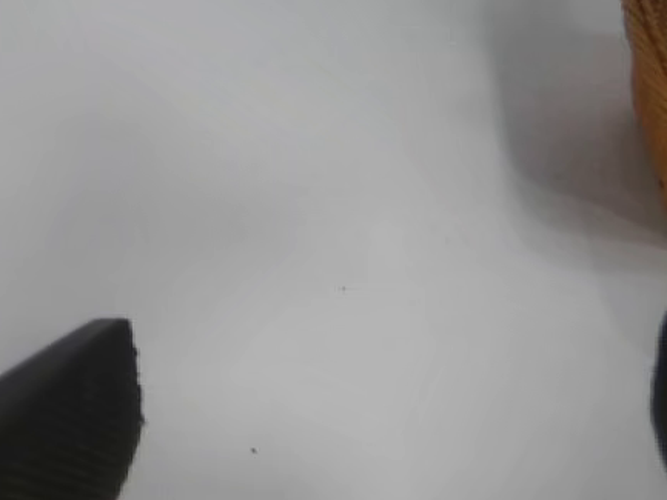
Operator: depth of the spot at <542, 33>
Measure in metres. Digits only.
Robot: 0.557
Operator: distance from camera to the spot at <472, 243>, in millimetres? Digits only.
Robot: 446
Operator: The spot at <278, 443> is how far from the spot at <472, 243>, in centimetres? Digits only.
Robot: 15.5
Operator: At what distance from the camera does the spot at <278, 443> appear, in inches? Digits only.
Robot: 14.8
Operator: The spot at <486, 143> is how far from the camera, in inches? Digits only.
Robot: 19.4
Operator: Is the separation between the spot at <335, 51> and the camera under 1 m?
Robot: yes
